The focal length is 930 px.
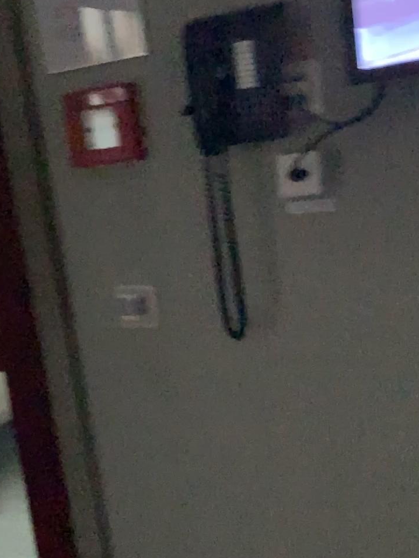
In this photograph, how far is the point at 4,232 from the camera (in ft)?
6.20

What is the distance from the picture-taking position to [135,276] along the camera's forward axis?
176 cm

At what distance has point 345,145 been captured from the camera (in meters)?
1.55

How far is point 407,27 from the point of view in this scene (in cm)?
143

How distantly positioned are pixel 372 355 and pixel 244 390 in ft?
0.82

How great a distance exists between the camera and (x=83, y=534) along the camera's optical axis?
191cm

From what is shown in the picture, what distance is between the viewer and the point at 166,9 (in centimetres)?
165

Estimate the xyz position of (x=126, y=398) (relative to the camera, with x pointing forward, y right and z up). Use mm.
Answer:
(1819, -162, -235)

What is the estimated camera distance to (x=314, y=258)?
1.62m

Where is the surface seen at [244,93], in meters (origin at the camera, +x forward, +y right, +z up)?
(1.54, 0.06, 0.30)

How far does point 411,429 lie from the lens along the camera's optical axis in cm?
161

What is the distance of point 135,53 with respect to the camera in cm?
167

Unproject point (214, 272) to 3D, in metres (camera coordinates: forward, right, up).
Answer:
(1.69, 0.01, 0.01)
